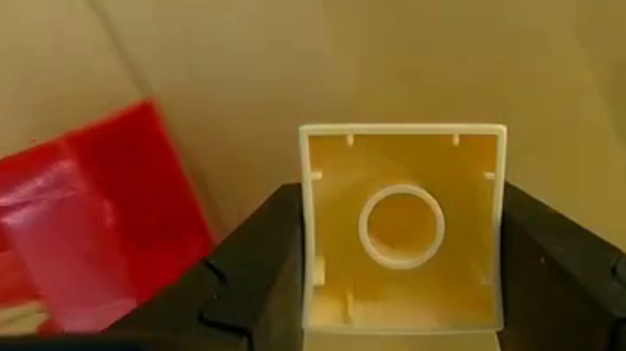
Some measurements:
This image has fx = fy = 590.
[request] Relative to my fingertips, how far to the side is the red block at [74, 222] in m?
[reply] left: 0.061
[request] How far would the fingers have to move in a straight line to touch the pale yellow block at [404, 228] in m? Digits only.
[reply] 0.011
